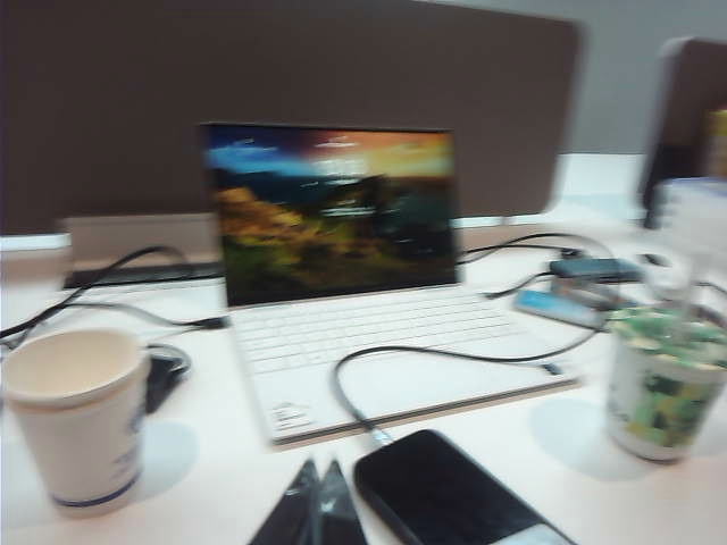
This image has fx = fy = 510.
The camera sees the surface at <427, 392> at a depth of 437 millimetres.
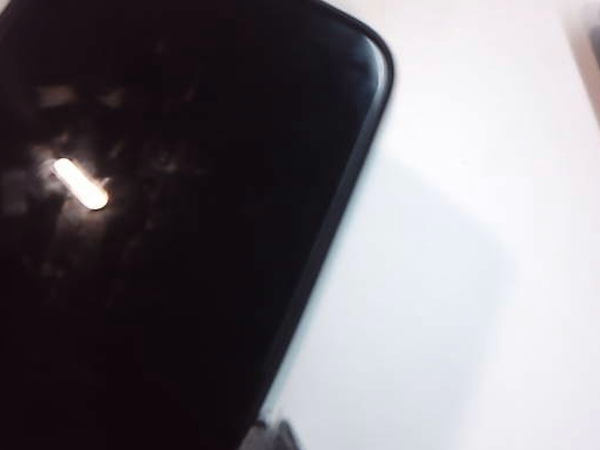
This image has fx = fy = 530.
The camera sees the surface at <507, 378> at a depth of 116 millimetres.
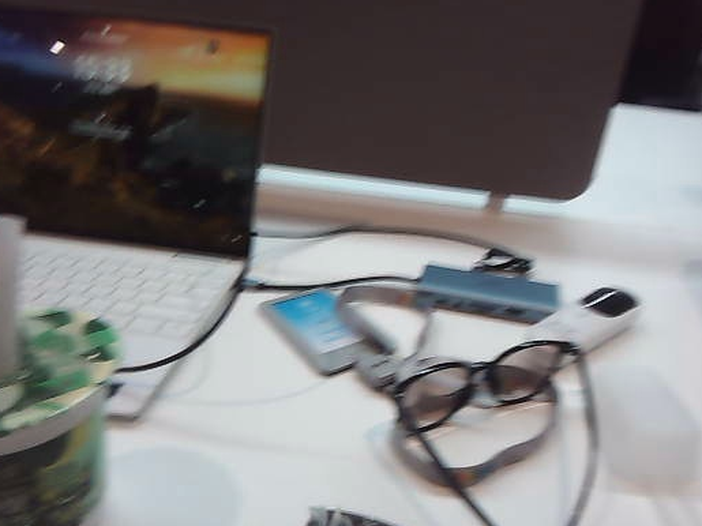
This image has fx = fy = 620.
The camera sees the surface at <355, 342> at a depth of 455 millimetres.
